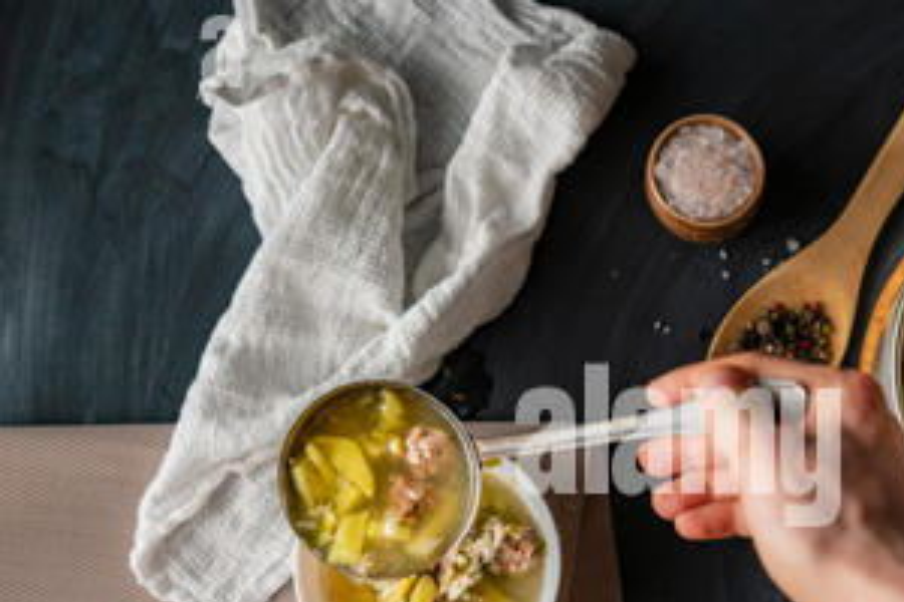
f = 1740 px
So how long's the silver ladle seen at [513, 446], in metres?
about 0.267 m
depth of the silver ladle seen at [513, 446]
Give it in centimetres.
about 92.3 cm
